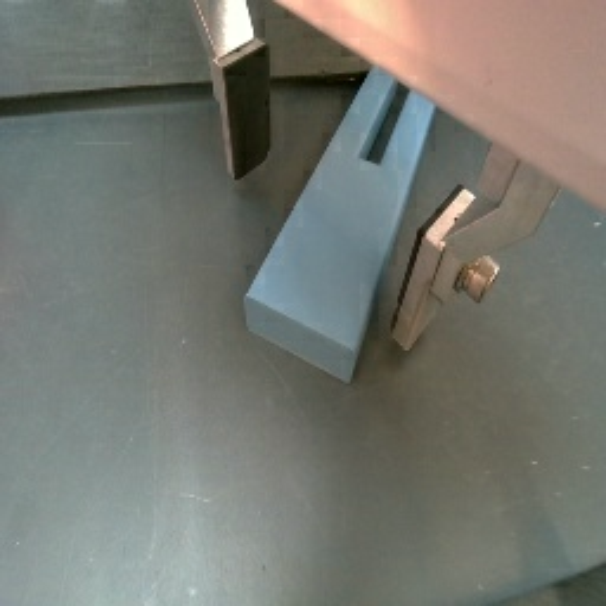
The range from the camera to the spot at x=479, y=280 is 10.1 cm.
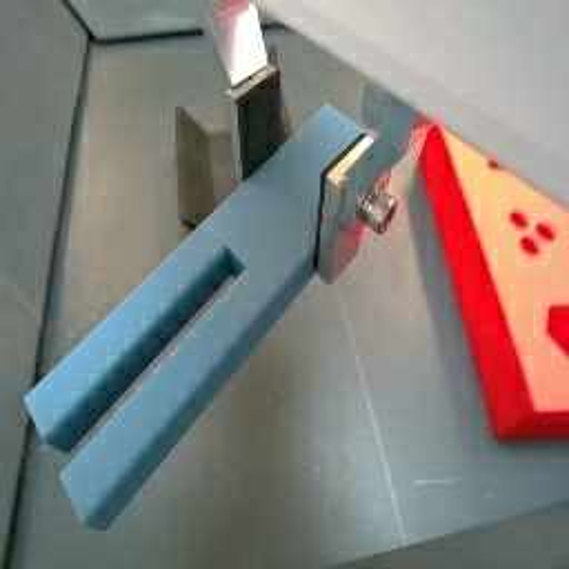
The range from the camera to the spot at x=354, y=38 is 7.4 cm.
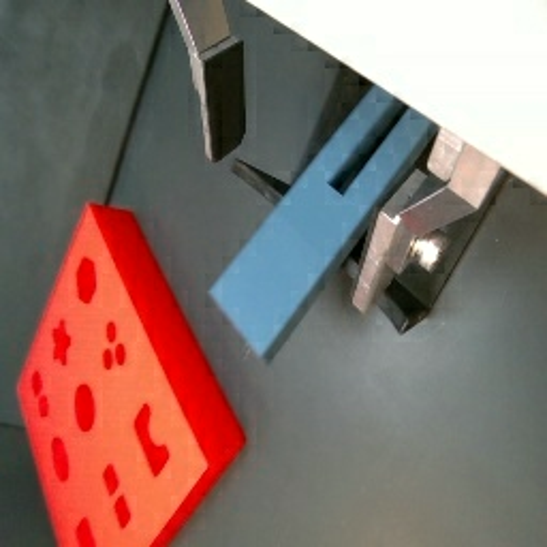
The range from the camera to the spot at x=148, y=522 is 27.9 cm.
